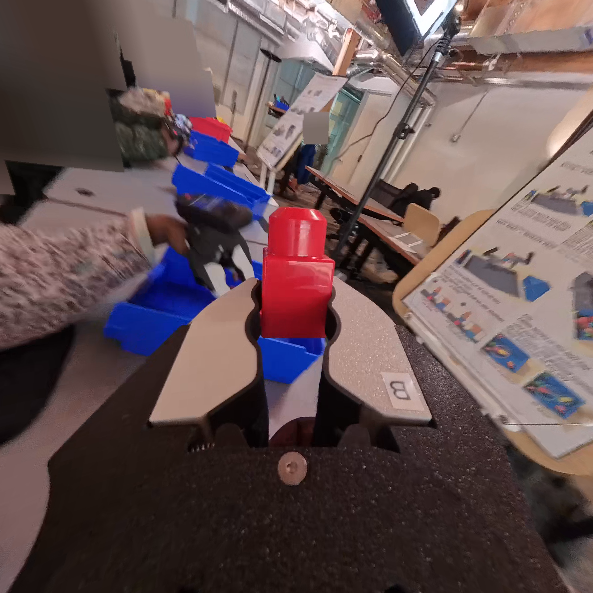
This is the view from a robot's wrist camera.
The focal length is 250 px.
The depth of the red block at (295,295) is 4.4 inches.
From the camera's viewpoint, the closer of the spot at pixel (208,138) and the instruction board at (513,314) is the instruction board at (513,314).
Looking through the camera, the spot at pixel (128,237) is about 13.5 inches away.
